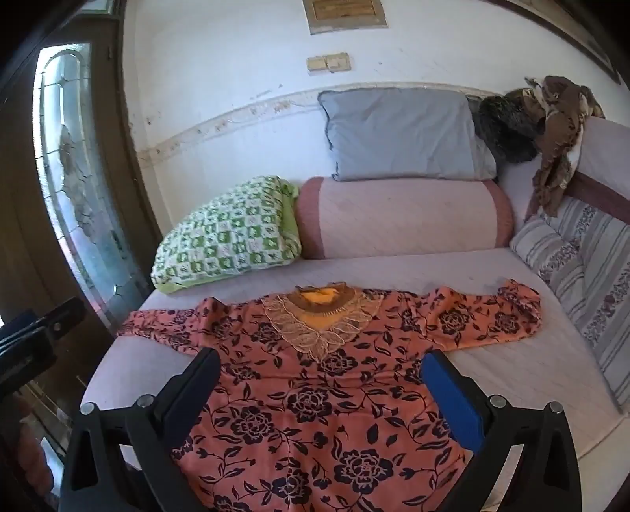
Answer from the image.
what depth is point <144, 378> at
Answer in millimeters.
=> about 413 millimeters
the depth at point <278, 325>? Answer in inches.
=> about 20.8 inches
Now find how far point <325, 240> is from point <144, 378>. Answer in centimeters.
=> about 66.3 centimeters
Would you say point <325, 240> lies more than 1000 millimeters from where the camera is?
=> no
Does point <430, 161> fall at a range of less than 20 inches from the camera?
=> no
